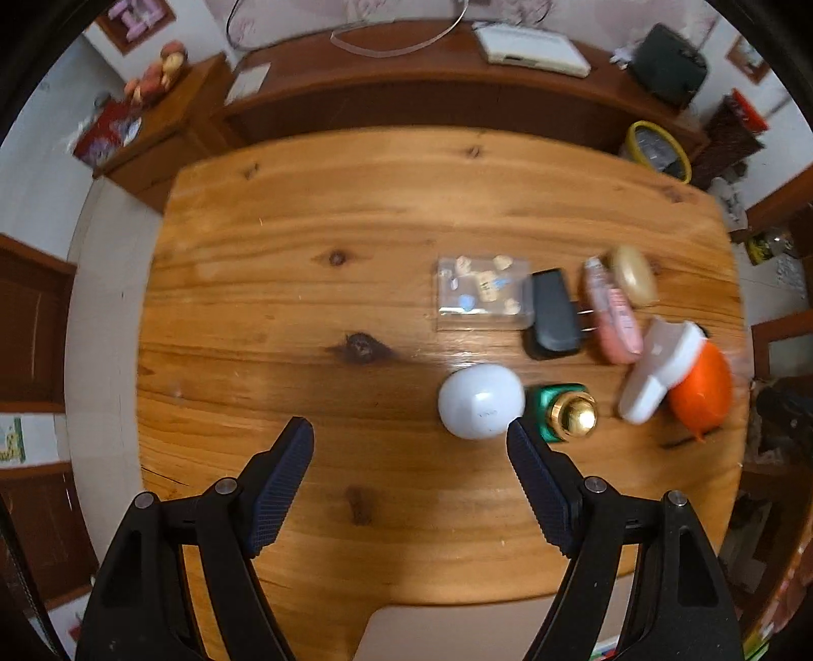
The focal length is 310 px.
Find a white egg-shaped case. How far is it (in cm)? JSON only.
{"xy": [480, 401], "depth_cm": 17.9}
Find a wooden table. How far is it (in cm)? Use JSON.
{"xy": [304, 284], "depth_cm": 21.6}
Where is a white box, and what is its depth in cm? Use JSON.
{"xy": [658, 376], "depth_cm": 16.0}
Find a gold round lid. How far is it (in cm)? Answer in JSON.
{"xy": [577, 417], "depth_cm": 15.0}
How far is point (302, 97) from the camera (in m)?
0.654
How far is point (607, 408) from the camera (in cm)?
19.5
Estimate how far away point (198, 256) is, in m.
0.225
